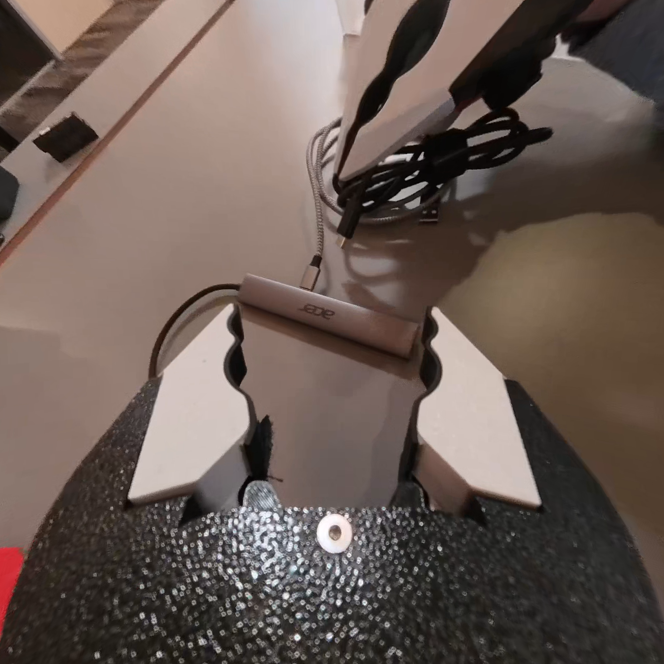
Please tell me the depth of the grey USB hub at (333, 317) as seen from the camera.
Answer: It's roughly 17.4 centimeters from the lens.
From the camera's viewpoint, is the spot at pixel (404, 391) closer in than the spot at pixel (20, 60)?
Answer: yes
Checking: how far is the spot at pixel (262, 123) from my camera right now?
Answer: Depth: 28.7 centimeters.
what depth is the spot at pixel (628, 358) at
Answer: 13.8 centimeters or so.
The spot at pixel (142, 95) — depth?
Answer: Estimated at 37.4 centimeters.
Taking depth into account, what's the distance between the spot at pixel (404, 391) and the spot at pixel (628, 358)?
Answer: 10.6 centimeters
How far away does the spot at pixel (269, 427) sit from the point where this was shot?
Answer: It's roughly 16.4 centimeters from the lens.
